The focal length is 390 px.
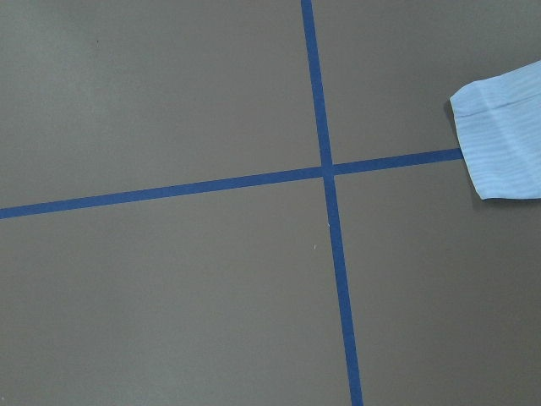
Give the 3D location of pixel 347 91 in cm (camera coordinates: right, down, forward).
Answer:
(6.9, -10.3, 35.6)

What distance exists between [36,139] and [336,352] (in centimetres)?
35.2

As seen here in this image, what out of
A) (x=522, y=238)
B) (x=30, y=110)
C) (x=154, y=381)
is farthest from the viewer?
(x=30, y=110)

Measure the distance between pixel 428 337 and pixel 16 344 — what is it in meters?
0.388

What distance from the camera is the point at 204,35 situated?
374 mm

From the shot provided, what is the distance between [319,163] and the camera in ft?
1.167

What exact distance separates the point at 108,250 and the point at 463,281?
32.3 centimetres

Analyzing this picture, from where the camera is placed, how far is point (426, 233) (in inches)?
13.47

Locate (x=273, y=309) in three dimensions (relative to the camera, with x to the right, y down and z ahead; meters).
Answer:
(0.002, 0.095, 0.355)

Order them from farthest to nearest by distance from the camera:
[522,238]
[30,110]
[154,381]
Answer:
[30,110]
[154,381]
[522,238]

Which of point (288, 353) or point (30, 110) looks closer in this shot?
point (288, 353)

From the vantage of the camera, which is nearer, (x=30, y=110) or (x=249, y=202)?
(x=249, y=202)

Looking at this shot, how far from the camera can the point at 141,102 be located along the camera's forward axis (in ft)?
1.241

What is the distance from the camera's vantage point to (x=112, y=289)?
14.72 inches

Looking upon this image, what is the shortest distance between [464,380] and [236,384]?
198mm

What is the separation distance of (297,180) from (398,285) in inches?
5.04

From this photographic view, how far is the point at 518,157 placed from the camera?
13.05 inches

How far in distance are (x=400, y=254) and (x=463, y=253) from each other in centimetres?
5.3

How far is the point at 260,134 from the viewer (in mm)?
363

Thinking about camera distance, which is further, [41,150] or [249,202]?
[41,150]

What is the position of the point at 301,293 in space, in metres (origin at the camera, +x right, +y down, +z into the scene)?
(0.027, 0.079, 0.353)

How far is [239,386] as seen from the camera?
0.356m

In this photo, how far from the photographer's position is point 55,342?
0.379m
